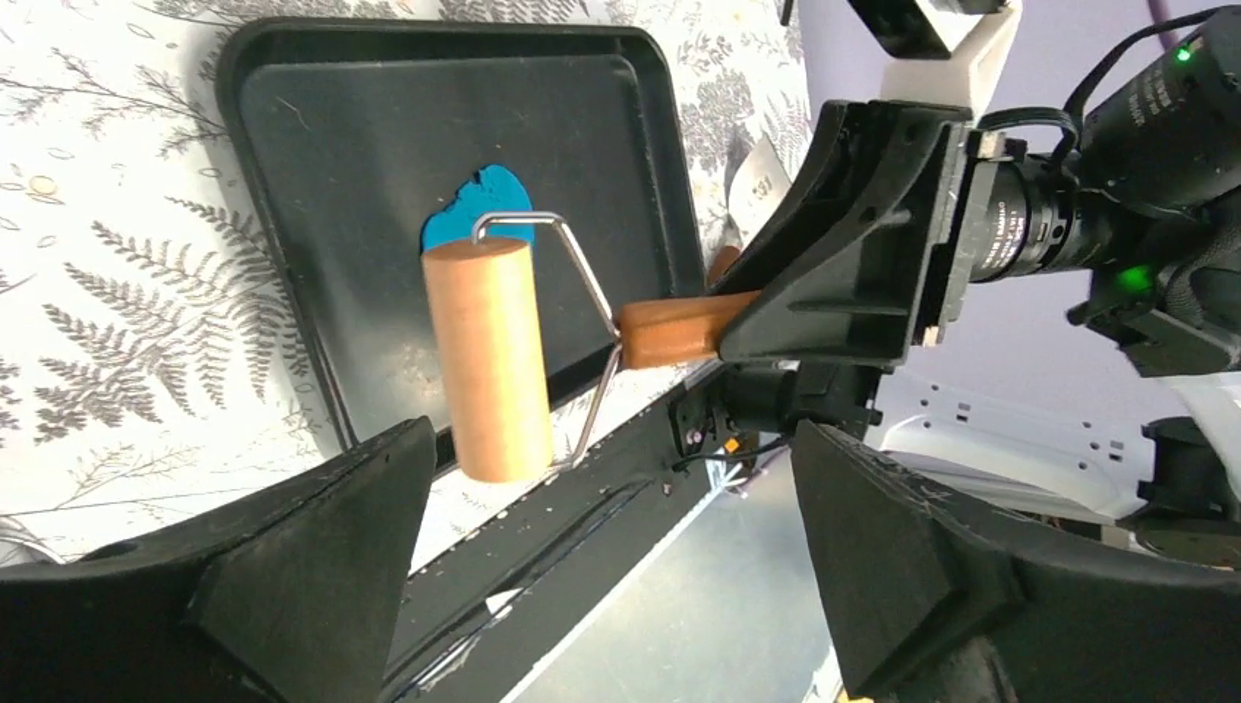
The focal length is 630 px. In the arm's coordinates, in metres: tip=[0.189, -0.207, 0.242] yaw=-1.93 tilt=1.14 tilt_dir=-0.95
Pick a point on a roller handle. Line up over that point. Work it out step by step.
Roller handle: pixel (669, 328)
Going straight down, the gripper lands at: (243, 389)
Error right in the image: about 0.097 m
Error up in the image: about 0.029 m
Image right, in the arm's axes = (cos(yaw), sin(yaw)) = (cos(-1.93), sin(-1.93)) = (-0.352, -0.936)
Image up, in the arm's axes = (-sin(yaw), cos(yaw)) = (0.936, -0.352)
Move = error right * image right + error up * image up = 0.097 * (-0.352, -0.936) + 0.029 * (0.936, -0.352) = (-0.007, -0.101) m
Target = tip + move = (0.189, -0.207) + (-0.007, -0.101) = (0.182, -0.308) m
Distance to move = sqrt((-0.007)^2 + (-0.101)^2) = 0.101 m
Lined up before the move (within 0.02 m)? 0.101 >= 0.02, so no
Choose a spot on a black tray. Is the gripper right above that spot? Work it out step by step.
Black tray: pixel (372, 109)
Going straight down, the gripper lands at: (243, 389)
Error right in the image: about 0.064 m
Error up in the image: about 0.150 m
Image right, in the arm's axes = (cos(yaw), sin(yaw)) = (cos(-1.93), sin(-1.93)) = (-0.352, -0.936)
Image up, in the arm's axes = (-sin(yaw), cos(yaw)) = (0.936, -0.352)
Move = error right * image right + error up * image up = 0.064 * (-0.352, -0.936) + 0.150 * (0.936, -0.352) = (0.118, -0.113) m
Target = tip + move = (0.189, -0.207) + (0.118, -0.113) = (0.307, -0.320) m
Distance to move = sqrt(0.118^2 + (-0.113)^2) = 0.163 m
Lined up (within 0.02 m)? 0.163 >= 0.02, so no
